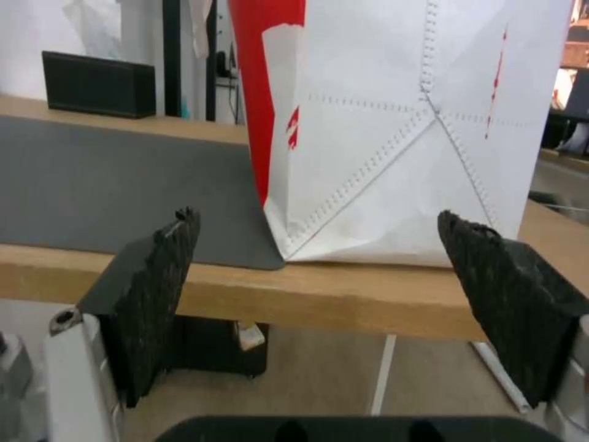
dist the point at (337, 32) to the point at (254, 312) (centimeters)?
15.7 centimeters.

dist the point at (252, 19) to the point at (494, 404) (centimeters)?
149.6 centimeters.

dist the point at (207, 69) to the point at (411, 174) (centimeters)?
138.6 centimeters.

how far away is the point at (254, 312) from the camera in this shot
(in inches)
8.2 inches.

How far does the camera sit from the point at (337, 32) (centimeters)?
20.6 centimeters.

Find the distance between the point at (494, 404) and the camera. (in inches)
48.6 inches.

